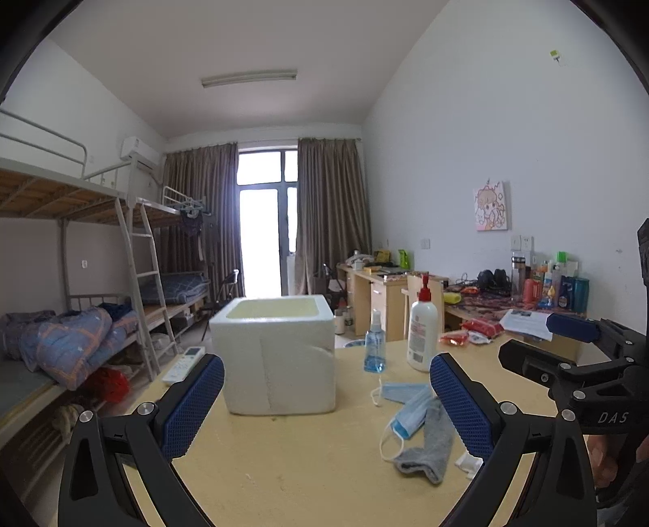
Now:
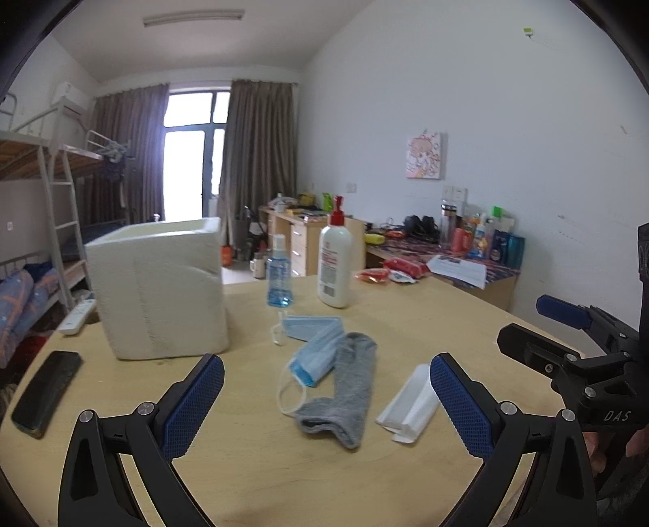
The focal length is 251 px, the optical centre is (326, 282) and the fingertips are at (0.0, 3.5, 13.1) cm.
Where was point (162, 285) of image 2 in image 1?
[285, 359]
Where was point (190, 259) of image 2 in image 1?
[311, 340]
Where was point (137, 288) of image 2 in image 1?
[262, 360]
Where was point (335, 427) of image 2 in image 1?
[426, 467]
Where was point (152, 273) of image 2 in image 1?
[277, 350]
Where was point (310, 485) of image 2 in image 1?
[404, 511]
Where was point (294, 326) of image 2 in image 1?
[391, 391]
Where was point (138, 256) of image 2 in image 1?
[264, 336]
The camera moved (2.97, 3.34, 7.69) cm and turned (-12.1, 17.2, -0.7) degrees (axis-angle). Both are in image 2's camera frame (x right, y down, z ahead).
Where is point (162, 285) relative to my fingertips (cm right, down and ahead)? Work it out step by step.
In image 1: (285, 359)
Lens distortion: too large to triangulate
Depth ≈ 24.0 cm
Right of the camera ≈ -18.6 cm
Down from the camera ≈ 0.3 cm
Offset = (right, down, depth) - fingertips = (-18.6, 0.3, 24.0) - (0.0, 3.5, 13.1) = (-18.6, -3.2, 10.9) cm
Is that point where the fingertips would close? no
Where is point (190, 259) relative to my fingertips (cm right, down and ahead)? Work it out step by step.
In image 1: (311, 340)
Lens distortion: too large to triangulate
Depth ≈ 24.7 cm
Right of the camera ≈ -15.0 cm
Down from the camera ≈ -2.5 cm
Offset = (right, down, depth) - fingertips = (-15.0, -2.5, 24.7) - (0.0, 3.5, 13.1) = (-15.0, -6.0, 11.6) cm
Is that point where the fingertips would close? no
